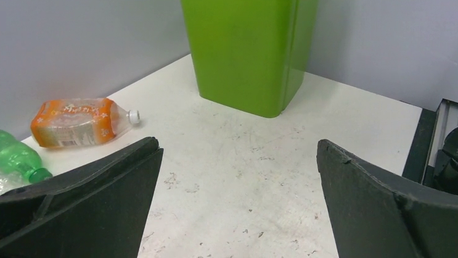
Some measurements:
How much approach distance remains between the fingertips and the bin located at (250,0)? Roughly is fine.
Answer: 15 in.
